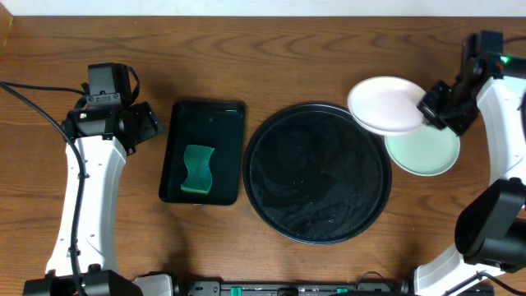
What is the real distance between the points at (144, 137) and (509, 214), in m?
0.577
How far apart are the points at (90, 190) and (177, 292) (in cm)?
33.4
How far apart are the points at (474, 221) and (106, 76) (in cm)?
54.9
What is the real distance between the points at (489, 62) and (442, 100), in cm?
15.9
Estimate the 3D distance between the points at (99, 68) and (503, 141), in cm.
57.5
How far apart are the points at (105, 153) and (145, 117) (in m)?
0.226
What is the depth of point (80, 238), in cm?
41.7
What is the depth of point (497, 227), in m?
0.454
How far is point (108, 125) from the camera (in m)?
0.497
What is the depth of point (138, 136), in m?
0.691
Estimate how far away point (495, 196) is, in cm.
44.3
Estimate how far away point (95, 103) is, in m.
0.561
